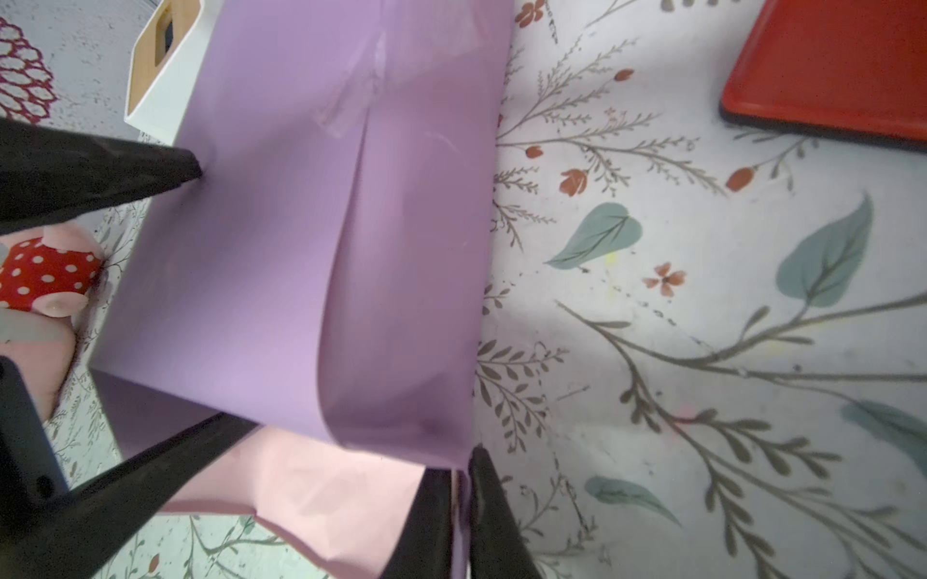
**Question:** Is the lilac paper at (x=220, y=310) sitting left or right of the fingertips?
**Answer:** left

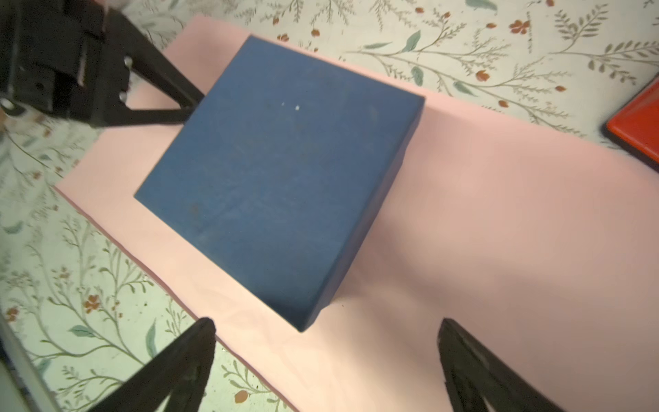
**Question:** Is the floral table covering at (x=552, y=62) sitting left or right of the fingertips?
**Answer:** right

